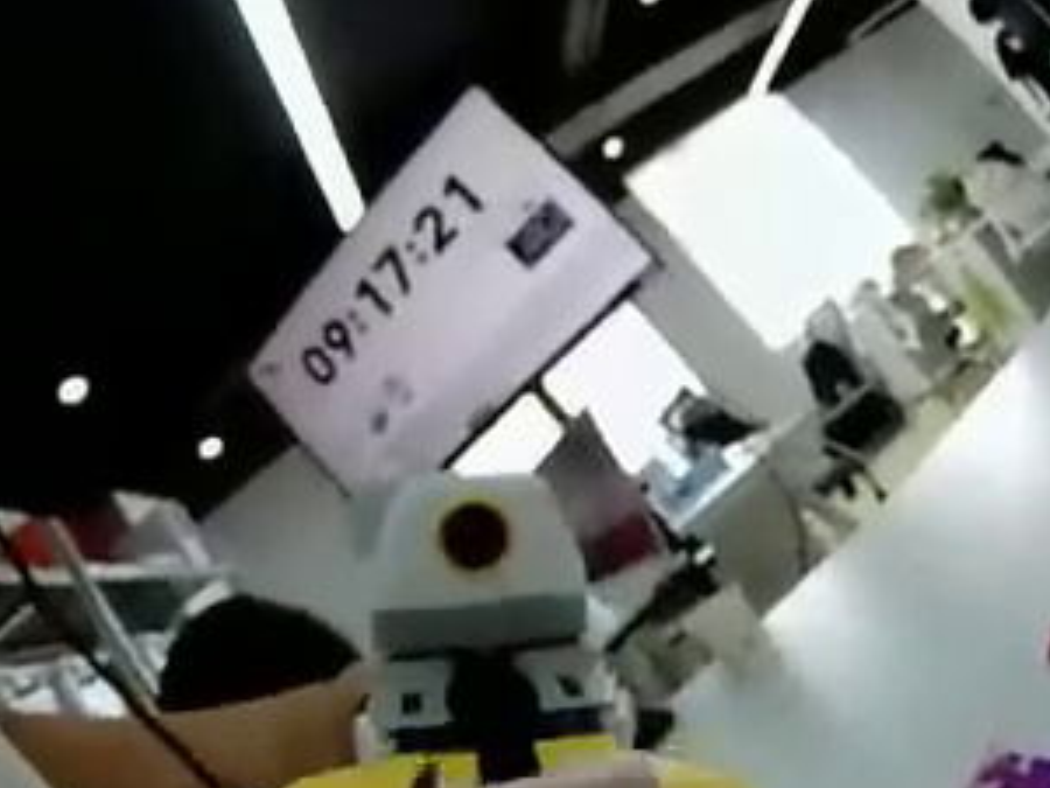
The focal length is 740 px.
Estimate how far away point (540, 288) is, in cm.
96.8
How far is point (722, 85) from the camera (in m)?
5.287
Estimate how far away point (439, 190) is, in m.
0.983
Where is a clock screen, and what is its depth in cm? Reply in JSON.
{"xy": [446, 281], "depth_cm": 101.1}
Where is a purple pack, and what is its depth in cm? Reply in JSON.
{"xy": [1016, 786], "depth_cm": 25.4}
